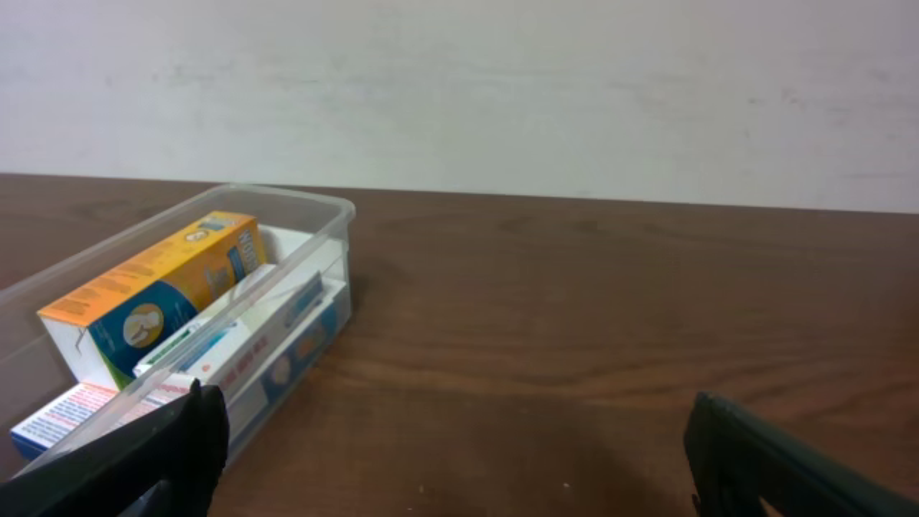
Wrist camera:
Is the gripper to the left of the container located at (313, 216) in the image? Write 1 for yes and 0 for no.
0
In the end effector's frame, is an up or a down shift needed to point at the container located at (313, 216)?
In the gripper's own frame, the vertical direction toward the container located at (313, 216) is down.
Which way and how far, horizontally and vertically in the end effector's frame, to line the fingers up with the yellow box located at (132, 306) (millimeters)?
Shift 189 mm to the left and 67 mm down.
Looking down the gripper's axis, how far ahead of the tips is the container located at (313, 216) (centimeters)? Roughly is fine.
27 cm.
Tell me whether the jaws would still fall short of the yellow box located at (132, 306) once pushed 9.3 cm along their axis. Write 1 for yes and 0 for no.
1
